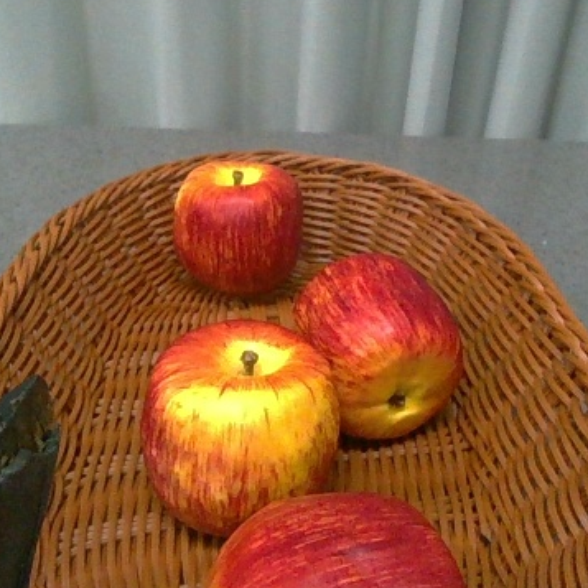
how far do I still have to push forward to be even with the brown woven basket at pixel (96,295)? 19.8 cm
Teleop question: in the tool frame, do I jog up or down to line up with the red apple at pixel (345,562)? down
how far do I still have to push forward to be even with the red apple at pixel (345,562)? 2.0 cm
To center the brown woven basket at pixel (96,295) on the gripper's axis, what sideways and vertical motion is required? 9.0 cm to the left, 11.8 cm down
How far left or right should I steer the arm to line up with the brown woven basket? 9.0 cm to the left
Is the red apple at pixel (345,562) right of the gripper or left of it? right
